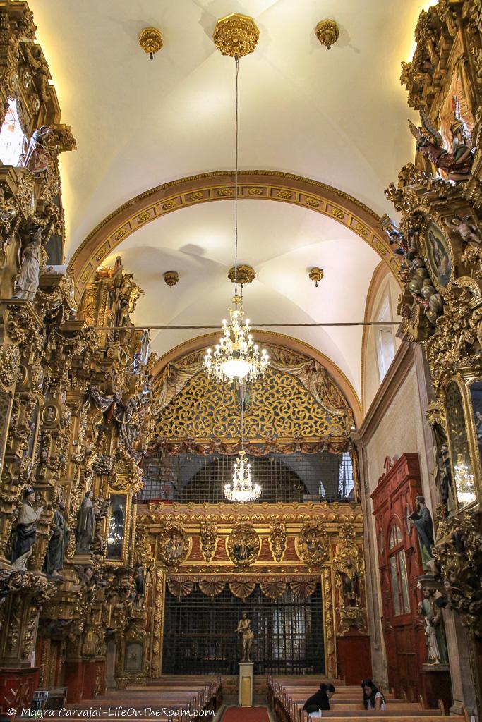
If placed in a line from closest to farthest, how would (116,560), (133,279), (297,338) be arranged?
1. (116,560)
2. (133,279)
3. (297,338)

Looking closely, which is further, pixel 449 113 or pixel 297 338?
pixel 297 338

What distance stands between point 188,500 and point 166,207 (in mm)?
8317

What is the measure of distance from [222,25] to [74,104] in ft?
8.58

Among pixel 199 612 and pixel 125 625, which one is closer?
pixel 125 625

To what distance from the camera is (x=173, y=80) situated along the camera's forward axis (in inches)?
385

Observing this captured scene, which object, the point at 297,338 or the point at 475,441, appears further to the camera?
the point at 297,338

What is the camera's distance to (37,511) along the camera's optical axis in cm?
817

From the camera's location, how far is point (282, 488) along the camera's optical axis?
55.9 feet

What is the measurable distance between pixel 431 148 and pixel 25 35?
5024 mm

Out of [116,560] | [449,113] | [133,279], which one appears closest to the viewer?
[449,113]

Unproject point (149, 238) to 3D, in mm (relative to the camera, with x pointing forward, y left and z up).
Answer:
(13102, 1892, 2545)

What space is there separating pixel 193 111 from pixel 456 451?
22.8ft

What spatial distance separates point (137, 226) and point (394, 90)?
5197 mm

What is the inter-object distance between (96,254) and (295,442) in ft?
26.4

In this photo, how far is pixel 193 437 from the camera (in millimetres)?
17281

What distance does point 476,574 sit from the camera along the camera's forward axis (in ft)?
21.2

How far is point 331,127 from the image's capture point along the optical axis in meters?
10.4

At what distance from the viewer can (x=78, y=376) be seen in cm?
1073

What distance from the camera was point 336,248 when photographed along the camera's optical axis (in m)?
13.7

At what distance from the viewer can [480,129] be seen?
588cm

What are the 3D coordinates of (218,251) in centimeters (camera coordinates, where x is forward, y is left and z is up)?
(1412, 51, 246)

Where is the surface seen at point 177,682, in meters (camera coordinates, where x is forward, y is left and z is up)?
(13.87, 1.40, -7.07)
